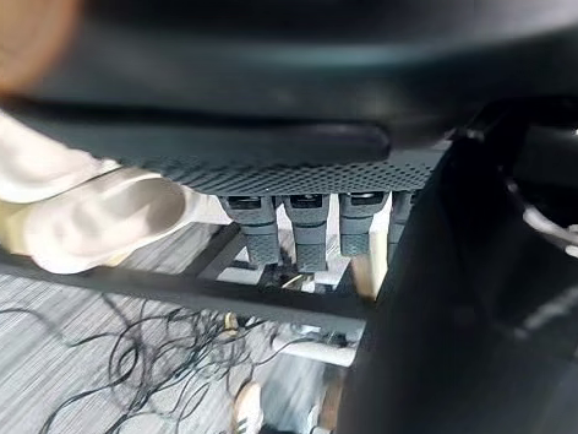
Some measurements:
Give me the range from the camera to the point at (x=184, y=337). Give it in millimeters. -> ~981 millimeters.
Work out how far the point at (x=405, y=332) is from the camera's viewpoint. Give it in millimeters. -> ~66 millimeters.
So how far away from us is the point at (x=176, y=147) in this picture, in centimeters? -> ~7.1 centimeters.
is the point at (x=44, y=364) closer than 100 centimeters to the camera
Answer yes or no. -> Yes.
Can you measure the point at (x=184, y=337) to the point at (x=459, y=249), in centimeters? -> ~101.6 centimeters.
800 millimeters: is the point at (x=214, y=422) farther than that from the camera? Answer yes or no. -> Yes.
